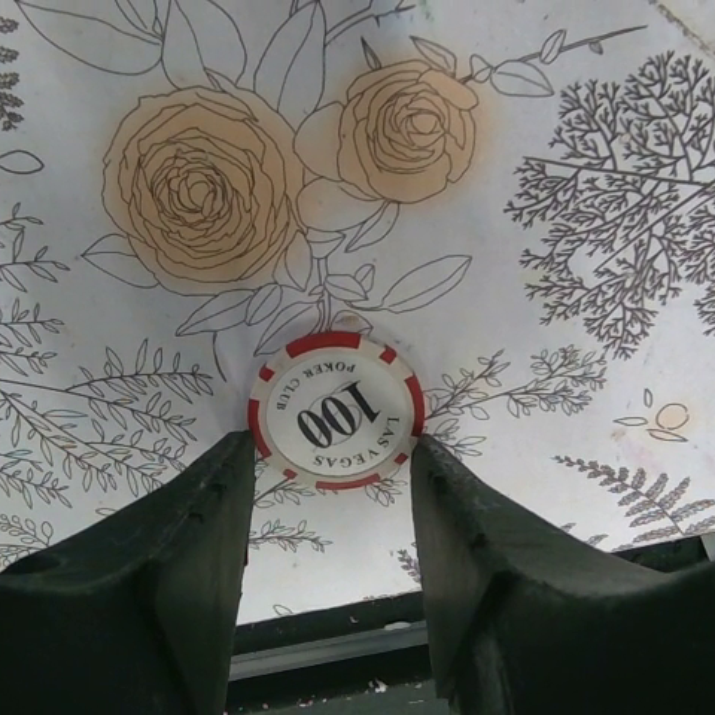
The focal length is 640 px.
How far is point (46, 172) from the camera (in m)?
0.12
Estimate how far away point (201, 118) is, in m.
0.12
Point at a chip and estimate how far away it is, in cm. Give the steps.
Location: (337, 393)
Edge pixels: (249, 411), (422, 411)
Apparent size = 422 − 249 = 173 px
Actual size ≈ 3.9 cm
Distance from the camera = focal length × actual size / apparent size = 640 × 3.9 / 173 = 14.4 cm
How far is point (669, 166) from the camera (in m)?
0.12
